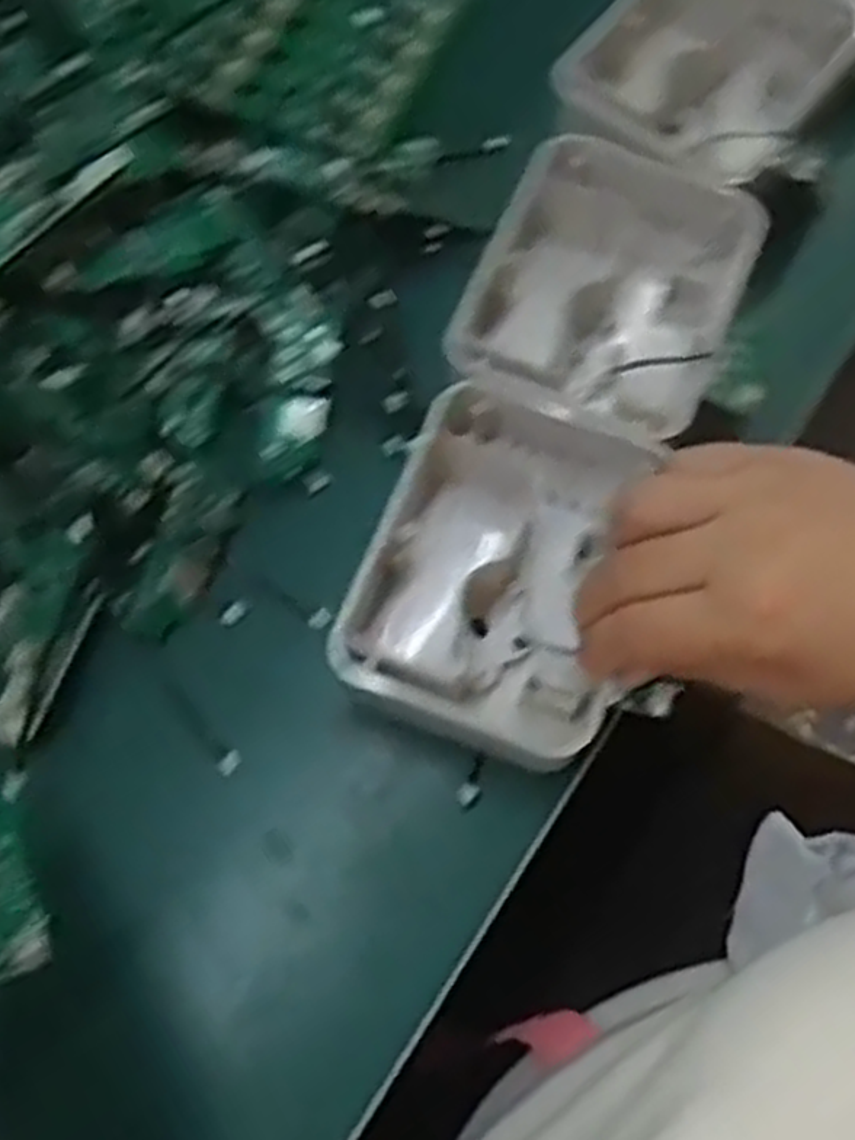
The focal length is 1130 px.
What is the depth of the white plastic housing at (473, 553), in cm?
42.7
